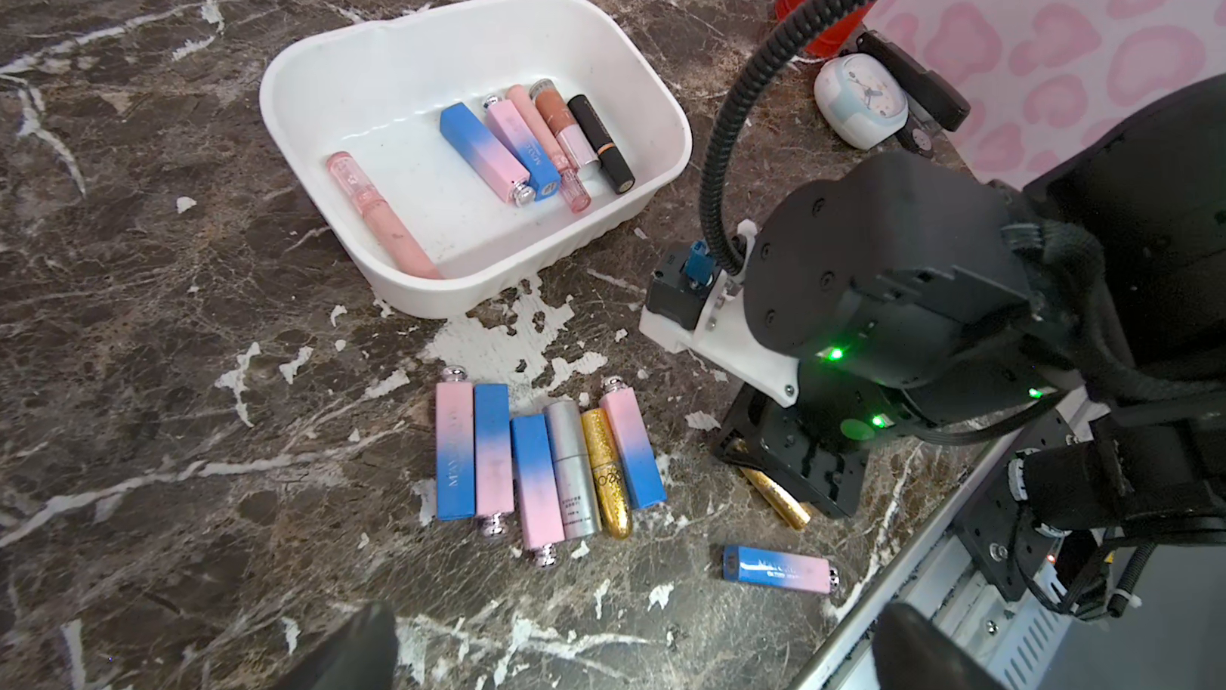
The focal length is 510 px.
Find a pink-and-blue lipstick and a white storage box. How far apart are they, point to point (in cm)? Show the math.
Pink-and-blue lipstick: at (779, 569), depth ~ 32.3 cm
White storage box: at (366, 45), depth ~ 30.3 cm
Offset across the image ~ 39.4 cm
Depth offset = 32.3 - 30.3 = 2.0 cm
Distance = sqrt(offset across the image**2 + depth offset**2) = sqrt(39.4**2 + 2.0**2) = 39.5 cm
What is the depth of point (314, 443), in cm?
27.3
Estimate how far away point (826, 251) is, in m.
0.159
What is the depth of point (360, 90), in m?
0.321
